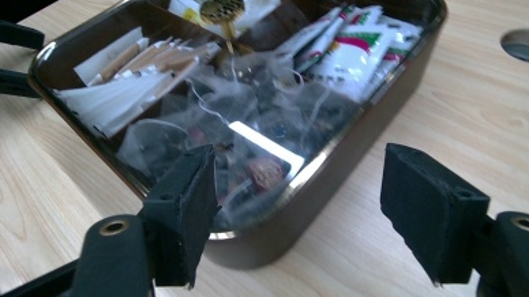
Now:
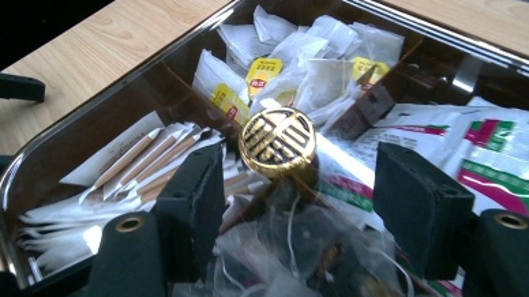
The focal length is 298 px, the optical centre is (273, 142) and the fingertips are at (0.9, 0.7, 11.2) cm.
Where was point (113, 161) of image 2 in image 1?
[111, 61]
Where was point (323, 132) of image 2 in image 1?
[256, 23]
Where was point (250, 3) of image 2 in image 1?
out of view
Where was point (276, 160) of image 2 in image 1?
[222, 18]
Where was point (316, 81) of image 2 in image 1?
[253, 2]
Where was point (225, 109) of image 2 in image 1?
[193, 23]
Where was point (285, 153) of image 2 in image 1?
[227, 14]
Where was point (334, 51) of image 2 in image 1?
out of view
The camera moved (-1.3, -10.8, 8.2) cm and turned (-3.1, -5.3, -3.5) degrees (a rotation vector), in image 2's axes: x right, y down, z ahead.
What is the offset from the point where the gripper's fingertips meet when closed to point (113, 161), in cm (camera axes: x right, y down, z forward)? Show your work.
Match in image 1: (111, 61)
Lens distortion: small
Corrected for the turn = (111, 61) rotated by (3.1, 5.3, 3.5) degrees = (148, 39)
Disparity in y = 39 - 161 = -122 px
Pixels from centre = 39 - 142 = -103 px
Depth = (focal length * move down - pixels from centre * move ahead) / disparity = (298 * (-10.8) - (-103) * 8.2) / (-122) = (-3218.4 - (-844.6)) / (-122) = -2373.8 / (-122) = 19.5 cm
Right of the camera = (x - centre x) * depth / focal length = (113 - 273) * 19.5 / 298 = -10.5 cm
Down from the camera = (y - centre y) * depth / focal length = (161 - 142) * 19.5 / 298 = 1.2 cm
Offset = (right, down, depth) - fingertips = (-10.5, 1.2, 19.5) - (0.9, 0.7, 11.2) = (-11.4, 0.5, 8.3) cm
If I closed now, would that point be between the fingertips? no
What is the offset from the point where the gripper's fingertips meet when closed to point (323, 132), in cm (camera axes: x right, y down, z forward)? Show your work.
Match in image 1: (256, 23)
Lens distortion: small
Corrected for the turn = (256, 23) rotated by (3.1, 5.3, 3.5) degrees = (291, 4)
Disparity in y = 4 - 132 = -128 px
Pixels from centre = 4 - 142 = -138 px
Depth = (focal length * move down - pixels from centre * move ahead) / disparity = (298 * (-10.8) - (-138) * 8.2) / (-128) = (-3218.4 - (-1131.6)) / (-128) = -2086.8 / (-128) = 16.3 cm
Right of the camera = (x - centre x) * depth / focal length = (323 - 273) * 16.3 / 298 = 2.7 cm
Down from the camera = (y - centre y) * depth / focal length = (132 - 142) * 16.3 / 298 = -0.5 cm
Offset = (right, down, depth) - fingertips = (2.7, -0.5, 16.3) - (0.9, 0.7, 11.2) = (1.8, -1.2, 5.1) cm
If I closed now, would that point be between the fingertips? no
